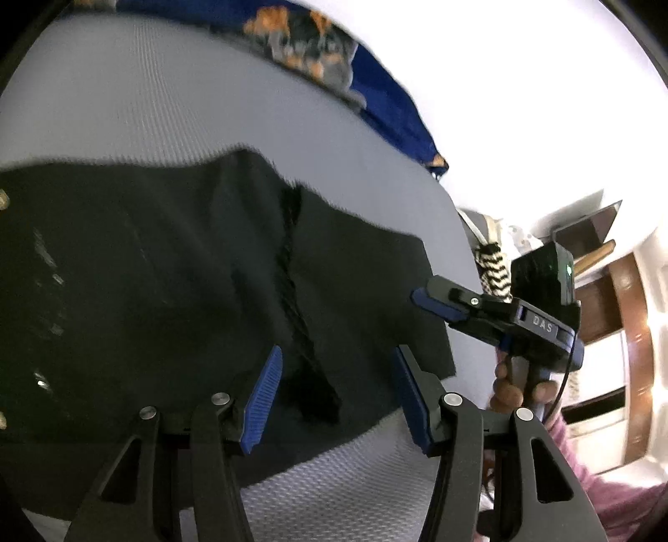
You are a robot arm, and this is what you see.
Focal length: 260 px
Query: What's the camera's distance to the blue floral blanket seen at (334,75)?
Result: That's 35.0 cm.
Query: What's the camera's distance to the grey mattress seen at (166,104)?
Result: That's 17.7 cm.
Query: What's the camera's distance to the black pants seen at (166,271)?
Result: That's 15.0 cm.
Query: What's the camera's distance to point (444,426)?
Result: That's 6.7 cm.
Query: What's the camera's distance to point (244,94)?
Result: That's 25.7 cm.
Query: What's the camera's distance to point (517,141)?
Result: That's 58.7 cm.
